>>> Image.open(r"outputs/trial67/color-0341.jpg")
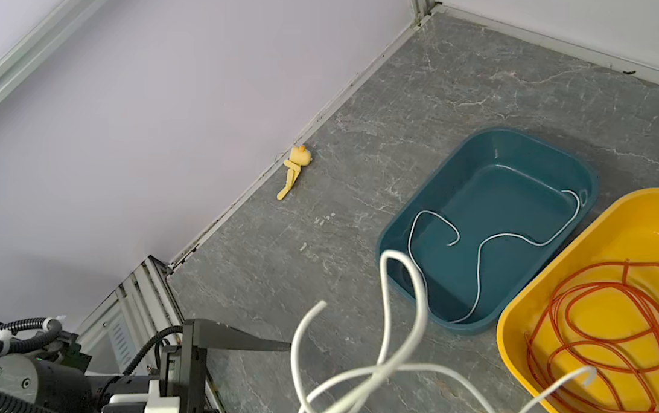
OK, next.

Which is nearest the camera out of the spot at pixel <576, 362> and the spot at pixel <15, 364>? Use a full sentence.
Comparing how far the spot at pixel <576, 362> and the spot at pixel <15, 364> are from the camera, the nearer is the spot at pixel <15, 364>.
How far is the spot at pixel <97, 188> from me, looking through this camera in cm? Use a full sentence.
The spot at pixel <97, 188> appears at a camera distance of 63.2 cm.
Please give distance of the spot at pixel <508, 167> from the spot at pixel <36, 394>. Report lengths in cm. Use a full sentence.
Going straight from the spot at pixel <508, 167> to the spot at pixel <36, 394> covers 57.6 cm.
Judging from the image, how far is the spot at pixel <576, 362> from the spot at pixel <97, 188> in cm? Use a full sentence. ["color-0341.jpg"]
The actual distance between the spot at pixel <576, 362> and the spot at pixel <97, 188> is close to 68.7 cm.
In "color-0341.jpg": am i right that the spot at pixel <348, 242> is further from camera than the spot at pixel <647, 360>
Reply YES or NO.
YES
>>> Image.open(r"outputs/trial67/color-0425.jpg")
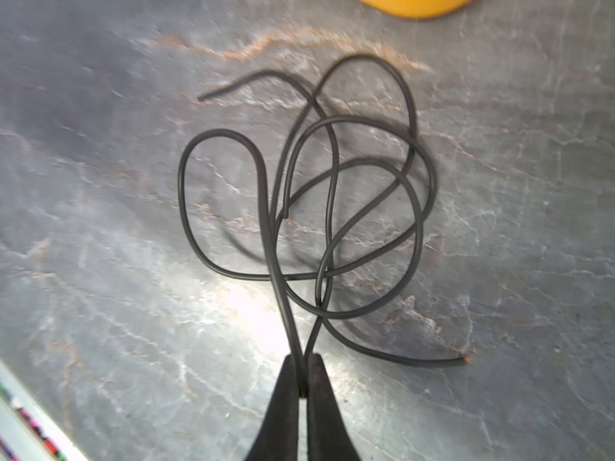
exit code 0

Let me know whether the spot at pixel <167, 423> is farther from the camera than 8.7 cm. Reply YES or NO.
YES
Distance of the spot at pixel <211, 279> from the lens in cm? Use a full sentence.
The spot at pixel <211, 279> lies at roughly 15.6 cm from the camera.
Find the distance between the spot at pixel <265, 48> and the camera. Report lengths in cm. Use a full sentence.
The depth at the spot at pixel <265, 48> is 15.1 cm.
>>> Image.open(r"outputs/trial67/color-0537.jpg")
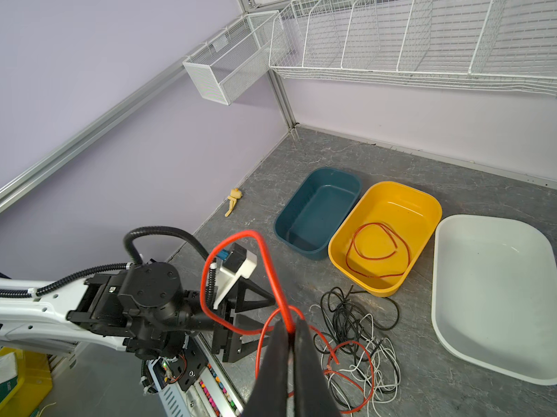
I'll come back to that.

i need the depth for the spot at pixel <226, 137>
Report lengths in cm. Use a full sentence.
The spot at pixel <226, 137> has a depth from the camera of 83.7 cm.
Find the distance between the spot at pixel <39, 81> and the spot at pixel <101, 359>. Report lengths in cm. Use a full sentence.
The direct distance between the spot at pixel <39, 81> and the spot at pixel <101, 359> works out to 65.1 cm.
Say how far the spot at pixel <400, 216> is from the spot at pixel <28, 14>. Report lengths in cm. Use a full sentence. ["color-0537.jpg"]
A string stretched from the spot at pixel <400, 216> to the spot at pixel <28, 14> would measure 87.1 cm.
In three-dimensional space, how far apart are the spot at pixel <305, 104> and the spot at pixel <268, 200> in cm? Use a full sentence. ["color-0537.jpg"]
The real-world distance between the spot at pixel <305, 104> and the spot at pixel <268, 200> is approximately 39.3 cm.
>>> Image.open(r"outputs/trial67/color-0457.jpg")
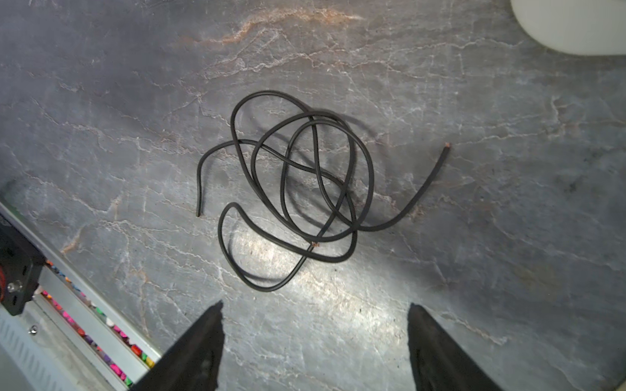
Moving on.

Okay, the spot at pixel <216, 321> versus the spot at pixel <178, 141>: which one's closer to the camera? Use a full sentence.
Checking the spot at pixel <216, 321> against the spot at pixel <178, 141>, the one with less depth is the spot at pixel <216, 321>.
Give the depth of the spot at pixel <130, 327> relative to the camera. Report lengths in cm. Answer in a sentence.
The distance from the camera to the spot at pixel <130, 327> comes out to 25.0 cm.
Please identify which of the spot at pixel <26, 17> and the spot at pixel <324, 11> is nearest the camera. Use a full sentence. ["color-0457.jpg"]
For the spot at pixel <26, 17> versus the spot at pixel <324, 11>, closer to the camera is the spot at pixel <324, 11>.
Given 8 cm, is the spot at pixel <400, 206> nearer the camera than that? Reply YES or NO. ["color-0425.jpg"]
NO
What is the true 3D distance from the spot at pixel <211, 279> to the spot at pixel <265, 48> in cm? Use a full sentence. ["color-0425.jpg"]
From the spot at pixel <211, 279> to the spot at pixel <265, 48> it is 13.4 cm.
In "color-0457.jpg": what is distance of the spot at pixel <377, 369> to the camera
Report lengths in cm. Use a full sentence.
As far as I can tell, the spot at pixel <377, 369> is 17.4 cm from the camera.
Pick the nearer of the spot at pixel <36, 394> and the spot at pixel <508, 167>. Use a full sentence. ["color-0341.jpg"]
From the camera's viewpoint, the closer of the spot at pixel <36, 394> and the spot at pixel <508, 167> is the spot at pixel <36, 394>.
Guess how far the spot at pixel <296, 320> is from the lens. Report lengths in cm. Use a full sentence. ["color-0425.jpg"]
Measured from the camera, the spot at pixel <296, 320> is 14.6 cm away.
